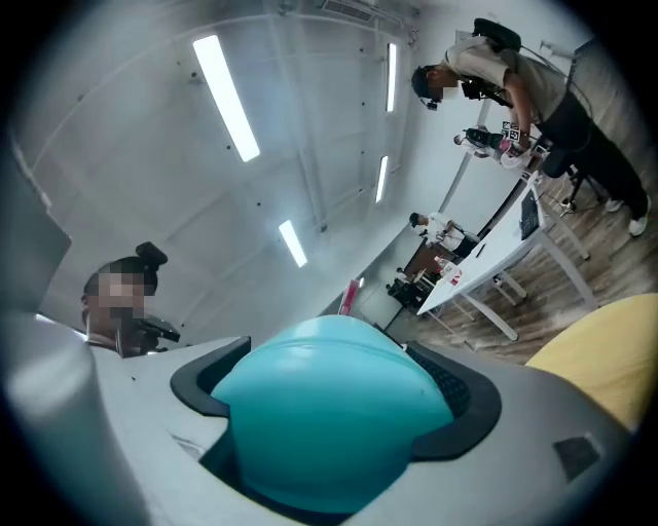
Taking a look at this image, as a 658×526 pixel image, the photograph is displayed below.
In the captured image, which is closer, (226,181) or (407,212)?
(226,181)

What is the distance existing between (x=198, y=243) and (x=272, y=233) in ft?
5.122

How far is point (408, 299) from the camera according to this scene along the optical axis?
13.738ft

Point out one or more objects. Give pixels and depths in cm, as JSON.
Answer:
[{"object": "bottle", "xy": [453, 275], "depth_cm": 109.7}]

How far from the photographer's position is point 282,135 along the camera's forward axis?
2.103m

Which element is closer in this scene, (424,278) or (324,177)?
(324,177)

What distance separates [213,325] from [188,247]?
249.2 centimetres

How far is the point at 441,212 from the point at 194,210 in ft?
20.579

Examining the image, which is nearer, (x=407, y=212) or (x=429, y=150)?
(x=429, y=150)

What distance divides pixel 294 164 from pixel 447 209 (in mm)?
4564

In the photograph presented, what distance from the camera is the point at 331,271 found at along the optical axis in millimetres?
4649

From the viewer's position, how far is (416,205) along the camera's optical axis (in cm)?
478.7

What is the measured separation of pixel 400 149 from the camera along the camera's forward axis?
3763 mm

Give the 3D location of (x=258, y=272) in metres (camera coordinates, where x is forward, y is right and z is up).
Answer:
(3.880, -1.803, -0.270)

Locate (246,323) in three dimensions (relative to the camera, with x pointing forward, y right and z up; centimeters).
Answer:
(403.5, -234.0, -175.1)

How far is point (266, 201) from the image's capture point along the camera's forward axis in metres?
2.817

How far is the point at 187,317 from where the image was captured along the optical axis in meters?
2.912

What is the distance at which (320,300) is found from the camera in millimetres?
4279
